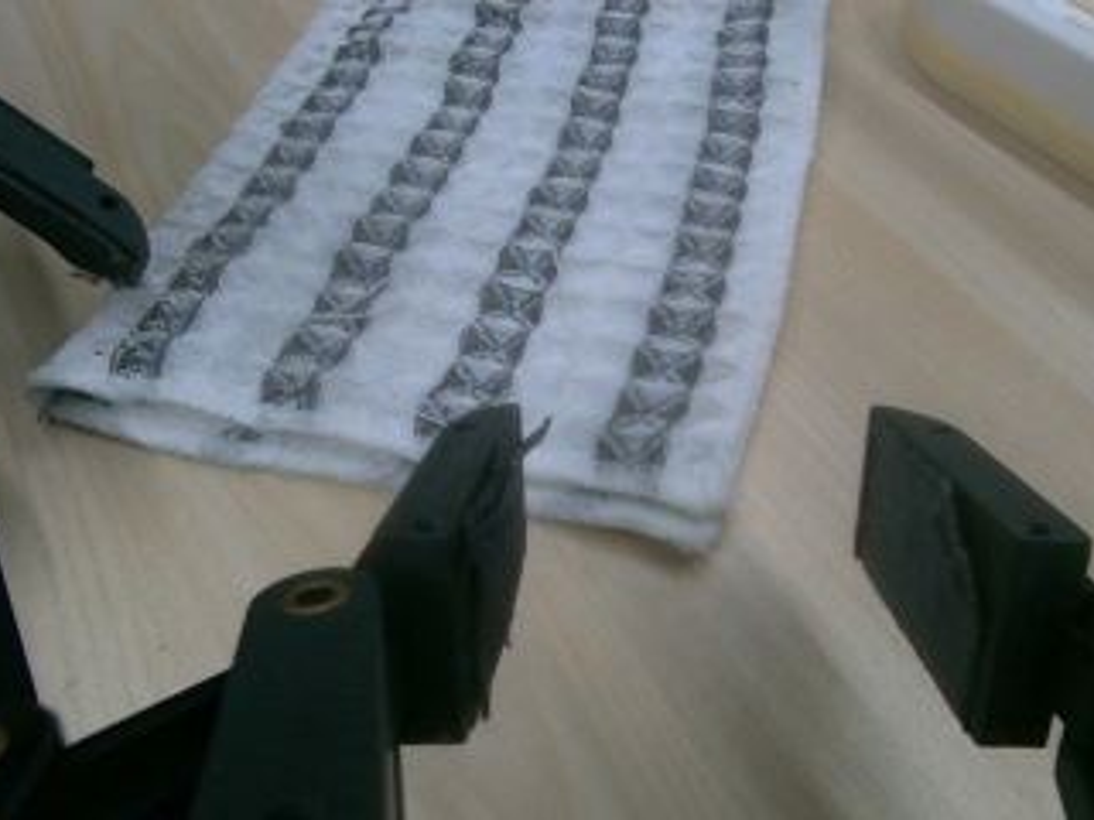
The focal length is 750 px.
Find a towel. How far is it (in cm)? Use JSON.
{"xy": [476, 227], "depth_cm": 16.8}
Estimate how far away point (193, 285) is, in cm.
16.0
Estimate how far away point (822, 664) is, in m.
0.125
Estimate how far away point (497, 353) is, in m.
0.151
